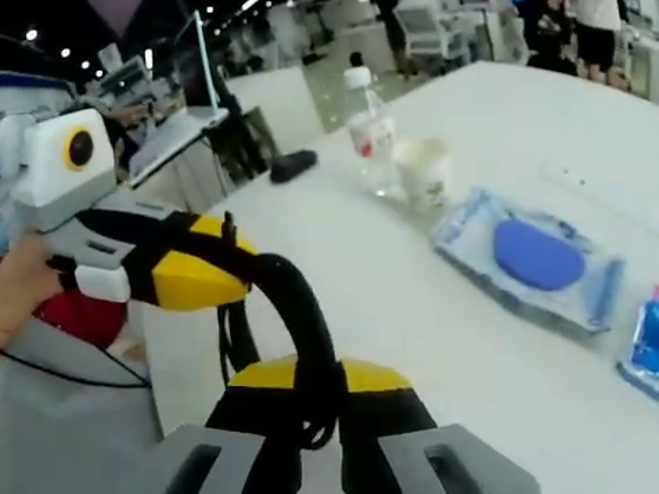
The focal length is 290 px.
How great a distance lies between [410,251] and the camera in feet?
1.038

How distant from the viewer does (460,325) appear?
236mm

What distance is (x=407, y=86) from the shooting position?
2.922m

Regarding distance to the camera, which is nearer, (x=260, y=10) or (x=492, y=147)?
(x=492, y=147)

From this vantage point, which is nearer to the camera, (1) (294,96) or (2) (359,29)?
(1) (294,96)

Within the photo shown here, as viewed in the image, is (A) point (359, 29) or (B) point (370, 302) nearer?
(B) point (370, 302)

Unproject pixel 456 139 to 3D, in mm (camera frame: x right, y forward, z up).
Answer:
(222, 453, 185)

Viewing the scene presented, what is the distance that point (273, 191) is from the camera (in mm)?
517

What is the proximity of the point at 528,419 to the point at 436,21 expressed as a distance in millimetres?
2809

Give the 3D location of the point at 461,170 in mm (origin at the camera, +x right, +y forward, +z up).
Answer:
(193, 387, 109)

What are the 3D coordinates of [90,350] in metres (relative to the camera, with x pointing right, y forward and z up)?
(-0.293, 0.257, -0.135)

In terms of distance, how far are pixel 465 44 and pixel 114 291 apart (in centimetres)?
322.2

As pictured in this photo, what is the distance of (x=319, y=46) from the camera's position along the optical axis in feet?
13.868

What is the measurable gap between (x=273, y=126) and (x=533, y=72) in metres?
1.624

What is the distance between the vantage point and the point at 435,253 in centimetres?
30.1

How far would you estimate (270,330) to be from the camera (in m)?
0.300

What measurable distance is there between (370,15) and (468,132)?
471.1 centimetres

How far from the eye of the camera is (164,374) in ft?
0.956

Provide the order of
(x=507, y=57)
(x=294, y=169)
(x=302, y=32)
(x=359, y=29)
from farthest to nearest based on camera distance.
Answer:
(x=302, y=32)
(x=359, y=29)
(x=507, y=57)
(x=294, y=169)

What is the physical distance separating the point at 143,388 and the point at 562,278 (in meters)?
0.474

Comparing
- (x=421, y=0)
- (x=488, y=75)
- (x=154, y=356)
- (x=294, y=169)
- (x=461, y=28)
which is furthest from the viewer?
(x=461, y=28)

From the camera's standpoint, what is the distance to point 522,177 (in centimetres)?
33.4

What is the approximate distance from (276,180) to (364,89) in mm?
267
